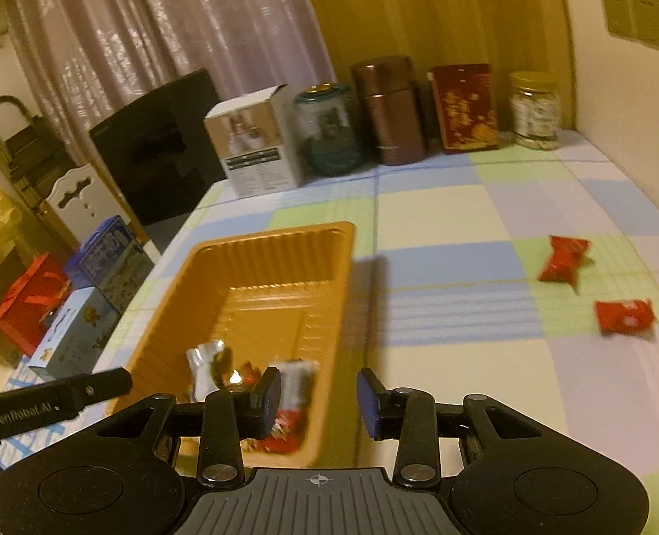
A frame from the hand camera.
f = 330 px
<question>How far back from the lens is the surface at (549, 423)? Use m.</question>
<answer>Depth: 0.205 m.</answer>
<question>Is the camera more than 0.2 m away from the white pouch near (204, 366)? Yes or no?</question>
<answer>Yes</answer>
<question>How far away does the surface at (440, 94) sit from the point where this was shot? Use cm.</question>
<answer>Approximately 50.7 cm.</answer>
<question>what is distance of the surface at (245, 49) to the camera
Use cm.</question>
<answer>Depth: 127.5 cm.</answer>
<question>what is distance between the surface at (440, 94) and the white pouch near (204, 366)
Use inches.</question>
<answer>approx 21.6 in</answer>
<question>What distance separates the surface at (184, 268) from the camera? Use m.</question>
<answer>Close to 0.395 m.</answer>
